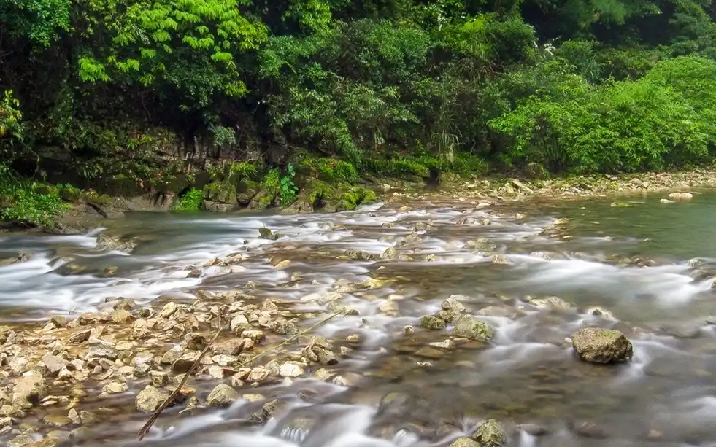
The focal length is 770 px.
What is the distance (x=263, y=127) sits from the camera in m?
16.4

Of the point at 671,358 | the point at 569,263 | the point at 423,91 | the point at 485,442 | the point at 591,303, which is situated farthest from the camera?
the point at 423,91

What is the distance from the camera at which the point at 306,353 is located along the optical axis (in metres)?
6.08

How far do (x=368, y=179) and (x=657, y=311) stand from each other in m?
9.44

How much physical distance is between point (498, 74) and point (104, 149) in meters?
8.98

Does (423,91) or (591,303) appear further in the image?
(423,91)

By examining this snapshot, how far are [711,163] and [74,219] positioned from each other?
15135mm

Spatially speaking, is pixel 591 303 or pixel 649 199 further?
pixel 649 199

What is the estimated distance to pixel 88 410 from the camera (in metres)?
5.19

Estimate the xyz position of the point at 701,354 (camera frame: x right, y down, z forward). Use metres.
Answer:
(2.84, 1.08, 6.10)

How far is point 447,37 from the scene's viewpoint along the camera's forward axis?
18045 mm

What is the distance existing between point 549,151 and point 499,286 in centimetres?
975

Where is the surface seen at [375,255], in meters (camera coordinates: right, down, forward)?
(0.25, 0.43, 10.20)

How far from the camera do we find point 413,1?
20052mm

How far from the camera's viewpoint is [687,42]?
23384 millimetres

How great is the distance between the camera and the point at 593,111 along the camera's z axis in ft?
57.3

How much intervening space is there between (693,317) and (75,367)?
214 inches

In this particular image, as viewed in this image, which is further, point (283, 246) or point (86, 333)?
point (283, 246)

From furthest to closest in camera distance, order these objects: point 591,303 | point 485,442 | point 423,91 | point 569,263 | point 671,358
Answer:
point 423,91
point 569,263
point 591,303
point 671,358
point 485,442

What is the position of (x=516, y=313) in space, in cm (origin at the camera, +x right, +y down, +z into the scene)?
(153, 87, 726)

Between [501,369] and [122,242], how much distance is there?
7431mm

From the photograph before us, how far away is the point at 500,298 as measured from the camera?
7834mm

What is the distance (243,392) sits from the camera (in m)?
5.45
